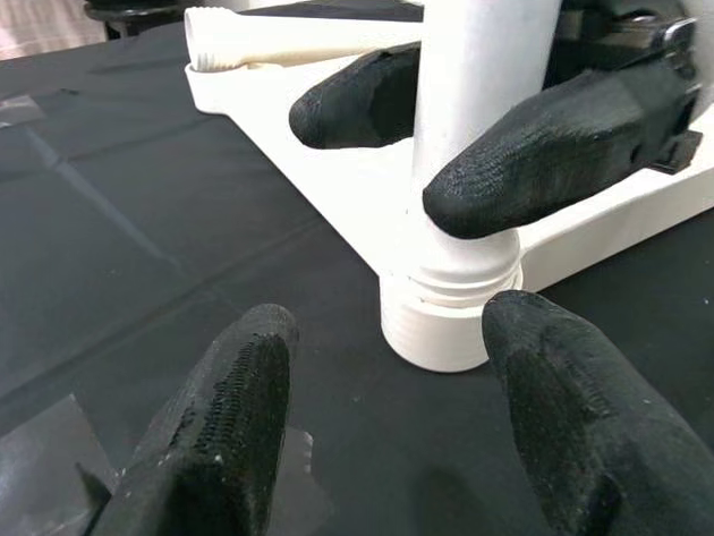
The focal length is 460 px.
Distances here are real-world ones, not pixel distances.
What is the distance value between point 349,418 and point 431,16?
0.13 m

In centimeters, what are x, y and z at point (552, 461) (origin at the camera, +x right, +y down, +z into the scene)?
(3.0, 2.9, 6.9)

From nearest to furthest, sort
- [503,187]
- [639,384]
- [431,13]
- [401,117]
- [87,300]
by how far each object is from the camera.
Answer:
[639,384] → [503,187] → [431,13] → [401,117] → [87,300]

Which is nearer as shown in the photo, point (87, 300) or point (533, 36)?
point (533, 36)

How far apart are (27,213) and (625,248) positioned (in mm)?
350

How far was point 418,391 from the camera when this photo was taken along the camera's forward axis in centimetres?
17.8

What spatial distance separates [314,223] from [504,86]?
6.72 inches

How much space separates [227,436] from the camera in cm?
6.4

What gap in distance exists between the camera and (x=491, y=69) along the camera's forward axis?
11.2cm

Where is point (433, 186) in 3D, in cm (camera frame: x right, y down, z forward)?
(1.6, -1.7, 9.5)

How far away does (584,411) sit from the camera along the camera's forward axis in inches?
2.46

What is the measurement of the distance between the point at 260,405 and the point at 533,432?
4.5 centimetres

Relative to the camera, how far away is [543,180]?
9.3 centimetres

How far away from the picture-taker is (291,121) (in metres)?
0.14

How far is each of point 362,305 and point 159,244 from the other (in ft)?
0.40

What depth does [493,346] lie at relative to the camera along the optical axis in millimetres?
94

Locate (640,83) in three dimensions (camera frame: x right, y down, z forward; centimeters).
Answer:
(6.3, -4.1, 10.0)

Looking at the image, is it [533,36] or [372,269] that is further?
[372,269]

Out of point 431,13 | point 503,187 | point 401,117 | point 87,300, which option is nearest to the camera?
point 503,187

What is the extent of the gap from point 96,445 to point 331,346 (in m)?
0.09

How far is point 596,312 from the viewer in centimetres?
21.4

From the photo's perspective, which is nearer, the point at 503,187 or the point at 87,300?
the point at 503,187

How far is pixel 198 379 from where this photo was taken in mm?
71
